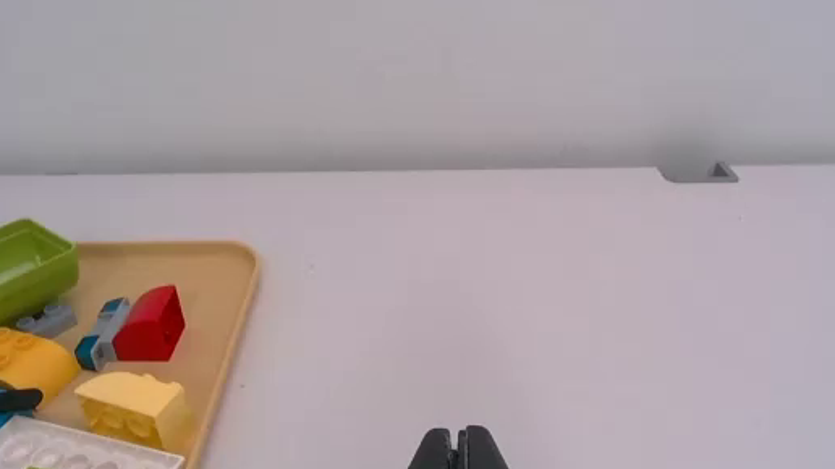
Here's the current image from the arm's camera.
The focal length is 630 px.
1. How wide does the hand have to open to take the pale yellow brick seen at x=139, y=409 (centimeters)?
3.2 cm
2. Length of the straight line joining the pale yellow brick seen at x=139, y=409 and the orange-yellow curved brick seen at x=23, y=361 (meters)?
0.093 m
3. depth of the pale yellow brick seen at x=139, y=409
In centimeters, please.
29.4 cm
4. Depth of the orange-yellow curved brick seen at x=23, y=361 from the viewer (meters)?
0.334 m
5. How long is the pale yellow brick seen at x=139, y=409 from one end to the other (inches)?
2.1 in
